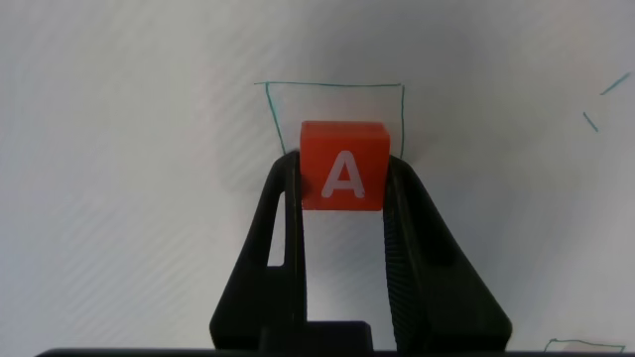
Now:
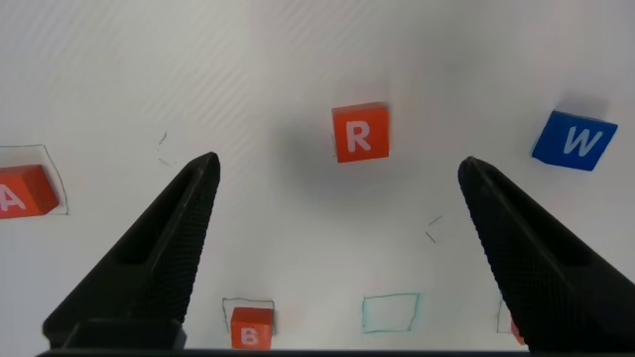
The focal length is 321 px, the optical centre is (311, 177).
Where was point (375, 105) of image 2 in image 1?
out of view
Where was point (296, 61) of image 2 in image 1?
out of view
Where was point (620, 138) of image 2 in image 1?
out of view
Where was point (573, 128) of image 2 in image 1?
out of view
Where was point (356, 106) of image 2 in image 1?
out of view
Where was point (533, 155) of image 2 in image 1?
out of view
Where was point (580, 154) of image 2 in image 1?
out of view
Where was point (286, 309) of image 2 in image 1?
out of view
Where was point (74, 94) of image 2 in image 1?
out of view
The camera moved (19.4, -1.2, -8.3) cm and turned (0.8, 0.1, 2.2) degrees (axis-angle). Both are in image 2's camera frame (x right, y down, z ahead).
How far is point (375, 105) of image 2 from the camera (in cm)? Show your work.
Same point in image 1: out of view, so can't triangulate
Estimated depth ≈ 18.4 cm
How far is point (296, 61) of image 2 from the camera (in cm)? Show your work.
Same point in image 1: out of view, so can't triangulate
Estimated depth ≈ 17.5 cm
